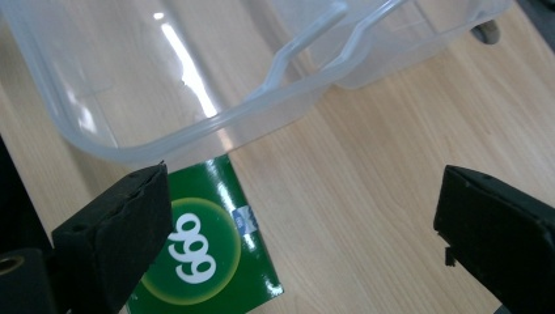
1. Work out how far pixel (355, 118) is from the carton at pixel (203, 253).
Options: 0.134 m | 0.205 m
0.205 m
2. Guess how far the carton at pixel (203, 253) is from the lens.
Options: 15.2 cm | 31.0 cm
15.2 cm
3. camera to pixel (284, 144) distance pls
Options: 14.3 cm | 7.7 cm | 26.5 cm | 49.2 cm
26.5 cm
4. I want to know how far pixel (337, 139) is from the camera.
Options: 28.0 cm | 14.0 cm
28.0 cm
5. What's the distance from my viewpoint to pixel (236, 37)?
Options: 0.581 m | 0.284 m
0.284 m
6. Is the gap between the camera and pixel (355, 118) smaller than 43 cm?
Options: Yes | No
Yes
